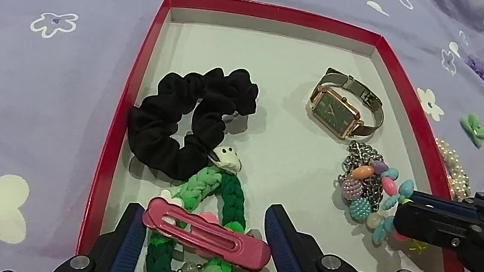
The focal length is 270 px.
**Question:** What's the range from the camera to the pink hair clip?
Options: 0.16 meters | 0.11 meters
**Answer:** 0.11 meters

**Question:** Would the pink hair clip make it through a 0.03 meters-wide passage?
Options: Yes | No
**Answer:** Yes

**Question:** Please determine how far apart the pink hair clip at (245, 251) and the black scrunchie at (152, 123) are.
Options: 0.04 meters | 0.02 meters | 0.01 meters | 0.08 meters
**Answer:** 0.08 meters

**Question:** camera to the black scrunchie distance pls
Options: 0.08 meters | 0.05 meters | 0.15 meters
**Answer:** 0.15 meters

